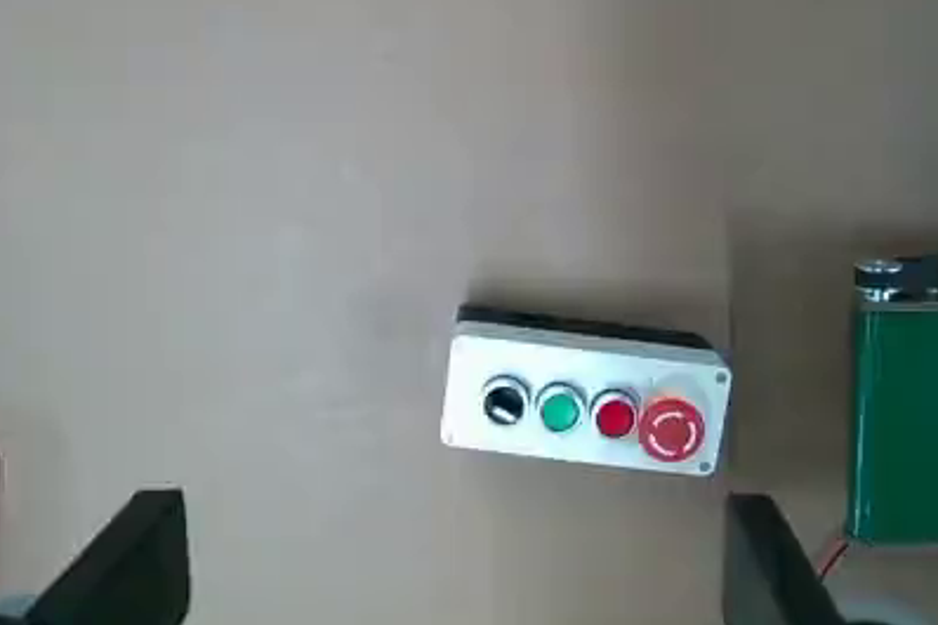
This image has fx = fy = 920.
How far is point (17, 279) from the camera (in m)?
0.604
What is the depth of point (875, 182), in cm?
59.9
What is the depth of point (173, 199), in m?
0.596
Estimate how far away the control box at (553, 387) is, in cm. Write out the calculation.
True span ≈ 16.8 cm
Endpoints: (449, 374), (725, 410)
Span in pixels = √((725 - 449)² + (410 - 374)²) = 278 px
Distance from the camera = focal length × true span / span in pixels = 920 × 16.8 / 278 = 55.6 cm
